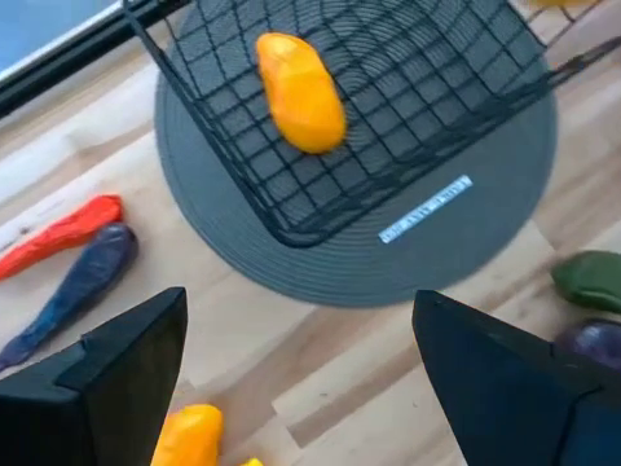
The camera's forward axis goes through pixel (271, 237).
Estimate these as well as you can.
Output the position of the orange mango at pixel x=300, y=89 minus the position of the fingertips, along camera axes x right, y down, z forward, in millimetres. Answer: (15, -140, 236)
Starting at the gripper's fingertips, how far do you go along each camera axis (x right, y down, z forward) to get to the red chili? Answer in millimetres as x, y, z. Answer: (-179, -24, 249)
